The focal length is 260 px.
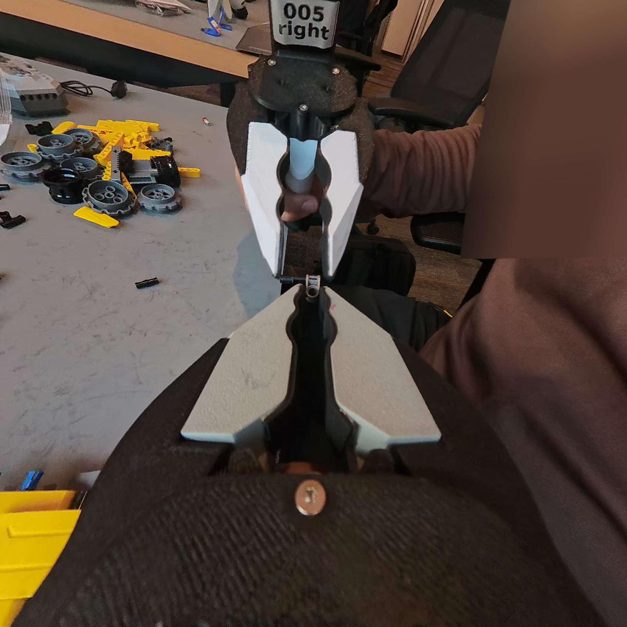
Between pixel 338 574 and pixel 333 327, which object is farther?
pixel 333 327

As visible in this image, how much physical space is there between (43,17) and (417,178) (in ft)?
1.995

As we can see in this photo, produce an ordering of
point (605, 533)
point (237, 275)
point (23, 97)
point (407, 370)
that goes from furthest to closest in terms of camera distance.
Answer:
point (23, 97)
point (237, 275)
point (605, 533)
point (407, 370)

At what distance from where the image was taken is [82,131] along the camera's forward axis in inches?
11.75

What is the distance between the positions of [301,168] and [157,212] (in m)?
0.167

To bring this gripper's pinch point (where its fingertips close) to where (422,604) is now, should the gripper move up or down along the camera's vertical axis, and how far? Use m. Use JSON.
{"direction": "down", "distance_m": 0.057}

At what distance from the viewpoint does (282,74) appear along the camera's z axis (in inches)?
6.90

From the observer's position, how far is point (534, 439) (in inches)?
6.67

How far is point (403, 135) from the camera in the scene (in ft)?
1.027

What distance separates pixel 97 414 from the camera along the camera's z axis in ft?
0.498

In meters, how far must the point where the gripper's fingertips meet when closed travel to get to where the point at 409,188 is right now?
0.258

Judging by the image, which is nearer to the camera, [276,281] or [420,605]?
[420,605]

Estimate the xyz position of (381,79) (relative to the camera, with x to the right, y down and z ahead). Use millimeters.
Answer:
(841, -2877, 3235)

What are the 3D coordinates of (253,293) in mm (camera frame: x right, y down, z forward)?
(-52, -17, 230)

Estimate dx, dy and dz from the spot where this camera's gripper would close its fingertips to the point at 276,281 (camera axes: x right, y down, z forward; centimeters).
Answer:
(-3.4, -1.4, 9.3)

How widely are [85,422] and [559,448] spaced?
0.277 m

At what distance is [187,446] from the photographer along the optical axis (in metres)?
0.062

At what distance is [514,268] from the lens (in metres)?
0.222

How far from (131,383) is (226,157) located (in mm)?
333

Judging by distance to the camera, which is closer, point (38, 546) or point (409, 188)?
point (38, 546)

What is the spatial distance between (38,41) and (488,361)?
2.640 ft

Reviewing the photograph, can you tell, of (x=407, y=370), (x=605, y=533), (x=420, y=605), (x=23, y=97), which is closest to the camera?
(x=420, y=605)

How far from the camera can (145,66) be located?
18.07 inches

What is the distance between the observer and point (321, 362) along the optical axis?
0.227m

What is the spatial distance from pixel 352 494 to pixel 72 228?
1.004ft

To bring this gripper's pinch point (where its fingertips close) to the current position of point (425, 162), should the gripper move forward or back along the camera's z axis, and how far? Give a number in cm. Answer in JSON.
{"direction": "forward", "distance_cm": 16.7}

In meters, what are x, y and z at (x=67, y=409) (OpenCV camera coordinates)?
(-0.141, 0.055, 0.150)
